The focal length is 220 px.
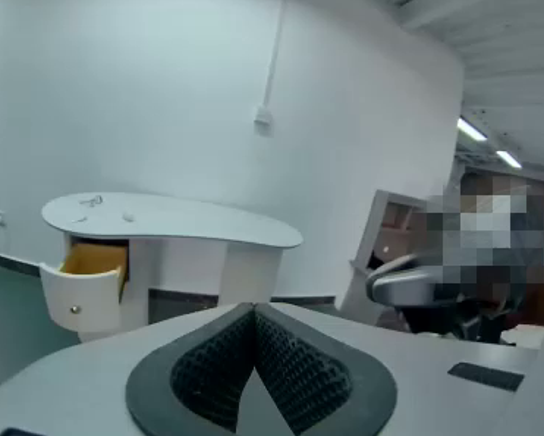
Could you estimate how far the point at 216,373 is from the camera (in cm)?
7.8

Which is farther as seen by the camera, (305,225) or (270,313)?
(305,225)

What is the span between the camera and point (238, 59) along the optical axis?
112.9 cm

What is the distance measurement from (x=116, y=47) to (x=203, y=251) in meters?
1.423

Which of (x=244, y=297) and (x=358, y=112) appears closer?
(x=244, y=297)

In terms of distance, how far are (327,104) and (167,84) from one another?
3.393ft

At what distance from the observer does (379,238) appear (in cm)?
168.1

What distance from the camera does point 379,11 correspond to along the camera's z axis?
1244 mm

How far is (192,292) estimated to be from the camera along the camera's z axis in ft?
4.988

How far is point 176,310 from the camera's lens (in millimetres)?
1414

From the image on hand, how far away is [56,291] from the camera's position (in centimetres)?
47.1

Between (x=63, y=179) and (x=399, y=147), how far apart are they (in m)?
2.450

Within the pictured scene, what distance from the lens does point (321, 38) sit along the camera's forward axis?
121.6cm

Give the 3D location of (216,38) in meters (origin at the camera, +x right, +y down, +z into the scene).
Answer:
(-0.312, -1.068, 1.050)

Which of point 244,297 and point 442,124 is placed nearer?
point 244,297

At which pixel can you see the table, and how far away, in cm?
[169,216], 96.4 cm

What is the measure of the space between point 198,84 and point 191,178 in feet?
1.879

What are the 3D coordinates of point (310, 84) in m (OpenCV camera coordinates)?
(0.266, -0.865, 1.298)
